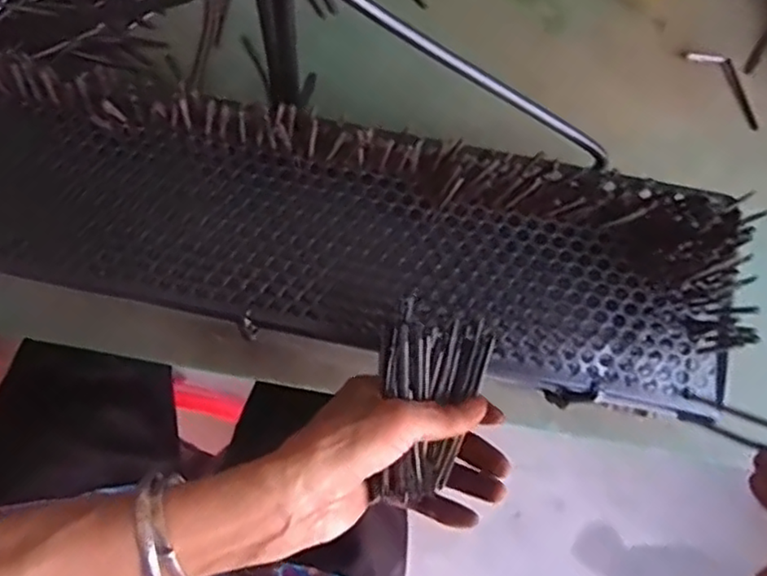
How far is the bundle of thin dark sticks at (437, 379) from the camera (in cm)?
37.5
